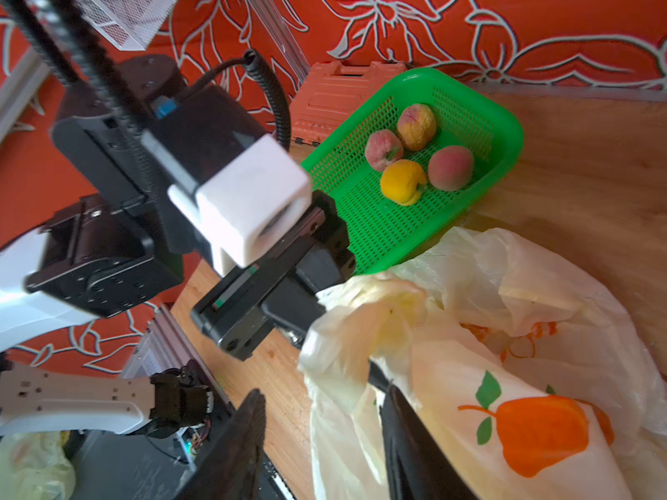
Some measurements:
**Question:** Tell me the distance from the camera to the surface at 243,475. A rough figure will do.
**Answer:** 0.07 m

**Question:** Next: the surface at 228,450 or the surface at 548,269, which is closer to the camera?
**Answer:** the surface at 228,450

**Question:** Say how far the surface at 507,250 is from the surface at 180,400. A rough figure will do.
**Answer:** 0.55 m

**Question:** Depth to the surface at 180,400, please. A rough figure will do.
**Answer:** 0.49 m

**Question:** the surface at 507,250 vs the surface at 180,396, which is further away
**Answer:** the surface at 180,396

